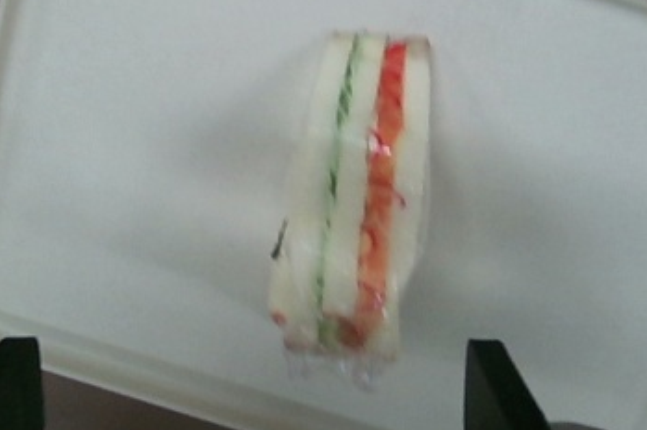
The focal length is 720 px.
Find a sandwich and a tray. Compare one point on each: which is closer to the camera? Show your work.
Sandwich: pixel (355, 202), depth ≈ 30.7 cm
Tray: pixel (123, 36), depth ≈ 34.6 cm
Compare the depths: 30.7 < 34.6
Closer to the camera: sandwich
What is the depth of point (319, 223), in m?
0.307
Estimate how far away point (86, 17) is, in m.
0.345
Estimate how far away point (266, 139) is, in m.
0.351
